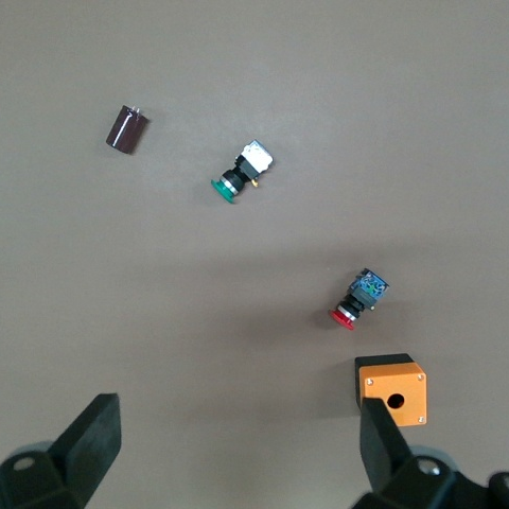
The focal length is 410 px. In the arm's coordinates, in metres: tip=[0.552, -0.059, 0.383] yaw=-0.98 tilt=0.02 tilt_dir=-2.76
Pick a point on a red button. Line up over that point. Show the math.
Red button: pixel (357, 299)
Spot straight below the gripper: (261, 261)
Offset right in the picture ≈ 0.124 m
Offset up in the picture ≈ -0.048 m
Picture right, in the arm's axes = (cos(yaw), sin(yaw)) = (cos(-0.98), sin(-0.98)) = (0.557, -0.830)
Picture up, in the arm's axes = (-sin(yaw), cos(yaw)) = (0.830, 0.557)
Move = offset right * picture right + offset up * picture up = 0.124 * (0.557, -0.830) + (-0.048) * (0.830, 0.557) = (0.029, -0.130) m
Target = tip + move = (0.552, -0.059) + (0.029, -0.130) = (0.581, -0.189) m
Length of the move = sqrt(0.029^2 + (-0.130)^2) = 0.133 m
Already lined up (within 0.02 m)? 0.133 >= 0.02, so no
